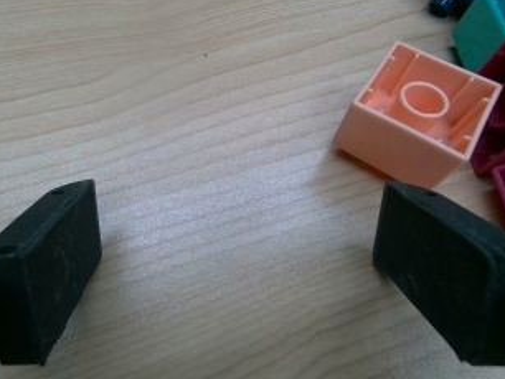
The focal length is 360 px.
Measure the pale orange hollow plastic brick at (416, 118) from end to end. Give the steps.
Actual size: about 3.7 cm
Opposite edges: (388, 174), (445, 61)
Size in pixels = sqrt((445 - 388)^2 + (174 - 61)^2) = 127 px
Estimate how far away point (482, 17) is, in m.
0.121
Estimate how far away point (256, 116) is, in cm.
12.6
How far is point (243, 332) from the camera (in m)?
0.093
